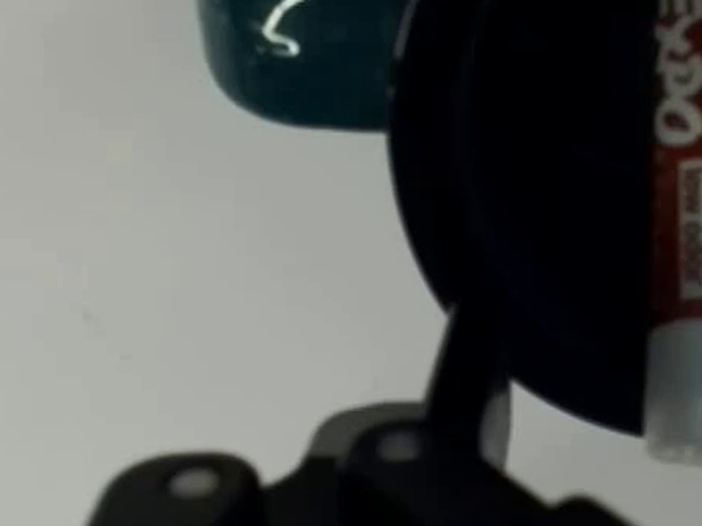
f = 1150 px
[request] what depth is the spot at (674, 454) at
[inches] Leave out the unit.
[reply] 6.1
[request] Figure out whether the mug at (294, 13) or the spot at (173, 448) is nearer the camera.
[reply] mug at (294, 13)
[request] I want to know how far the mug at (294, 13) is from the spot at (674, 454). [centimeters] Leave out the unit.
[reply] 8.4
